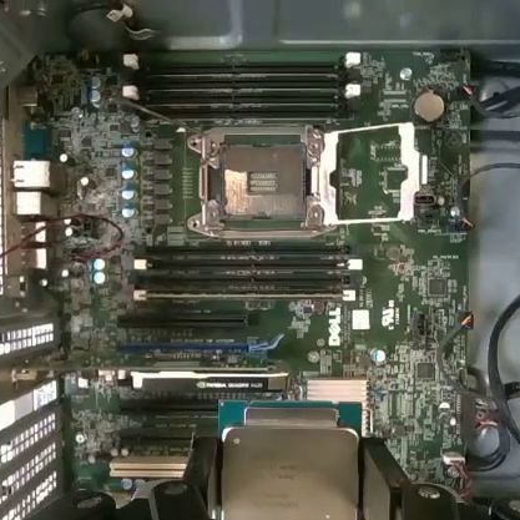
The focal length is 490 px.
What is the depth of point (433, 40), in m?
0.328
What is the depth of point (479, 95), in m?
0.353
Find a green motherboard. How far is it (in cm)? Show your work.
Pixel: (279, 190)
Edges: (64, 273), (467, 267)
Span in the image = sqrt((467 - 64)^2 + (273 - 267)^2) = 403 px
Physical span ≈ 28.1 cm
Distance from the camera = focal length * physical span / span in the image = 490 * 28.1 / 403 = 34.2 cm
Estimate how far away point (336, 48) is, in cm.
33.5
